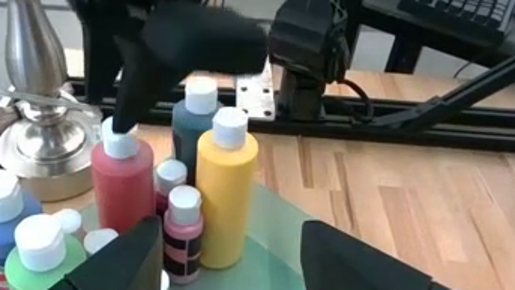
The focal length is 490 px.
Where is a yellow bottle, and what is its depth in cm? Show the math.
Location: (225, 143)
Edges: (198, 187), (251, 187)
Span in pixels = 251 − 198 = 53 px
True span ≈ 4.3 cm
Distance from the camera = focal length × true span / span in pixels = 490 × 4.3 / 53 = 39.8 cm
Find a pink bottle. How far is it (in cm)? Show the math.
Location: (122, 157)
Edges: (92, 176), (152, 174)
Span in pixels = √((152 − 92)² + (176 − 174)²) = 60 px
True span ≈ 4.7 cm
Distance from the camera = focal length × true span / span in pixels = 490 × 4.7 / 60 = 38.4 cm
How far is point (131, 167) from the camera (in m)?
0.373
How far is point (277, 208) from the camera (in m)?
0.532
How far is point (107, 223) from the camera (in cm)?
40.7
